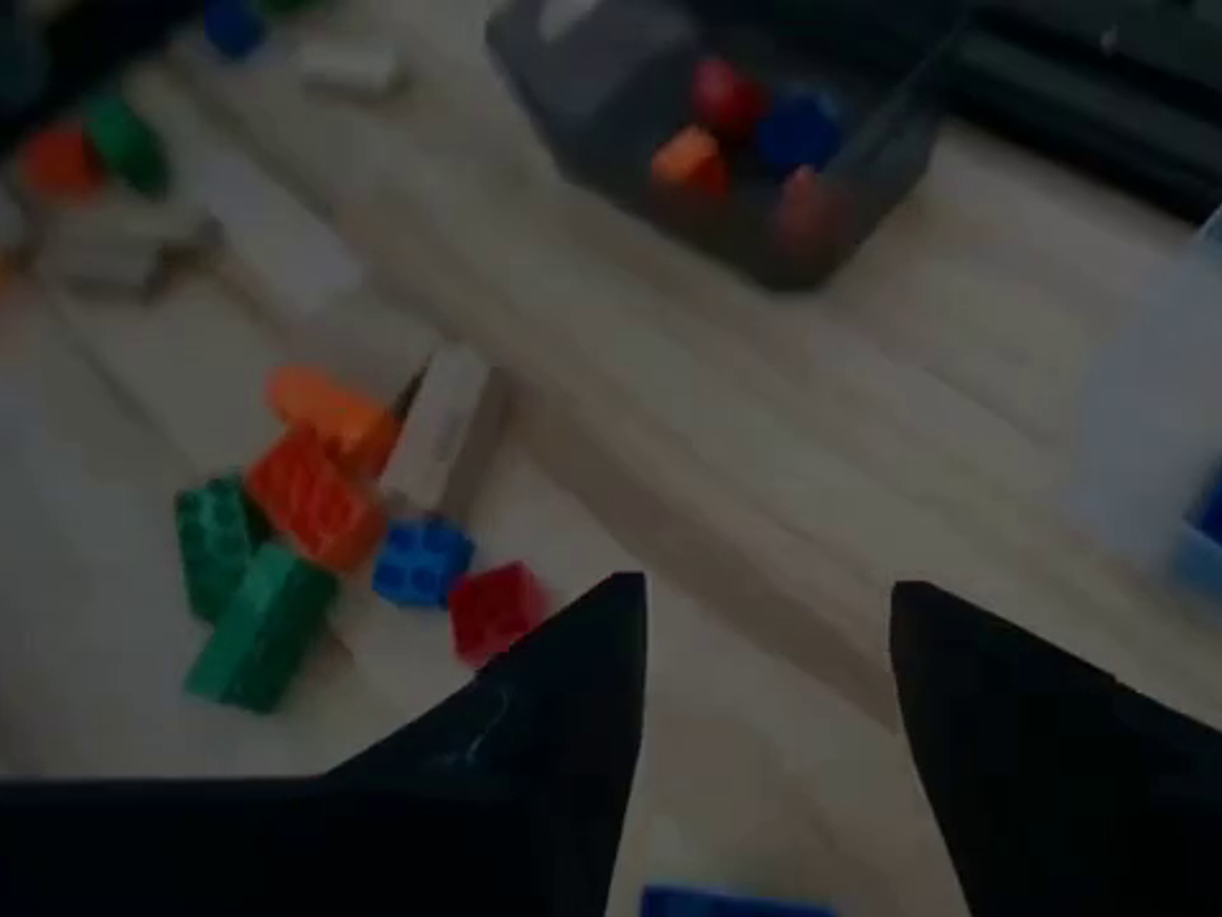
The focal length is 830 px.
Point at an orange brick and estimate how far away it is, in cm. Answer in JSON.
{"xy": [688, 166], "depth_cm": 38.8}
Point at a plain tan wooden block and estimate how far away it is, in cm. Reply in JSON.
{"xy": [456, 411], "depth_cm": 36.8}
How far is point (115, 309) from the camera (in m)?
0.467
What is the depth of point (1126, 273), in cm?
36.8
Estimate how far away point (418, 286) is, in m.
0.435
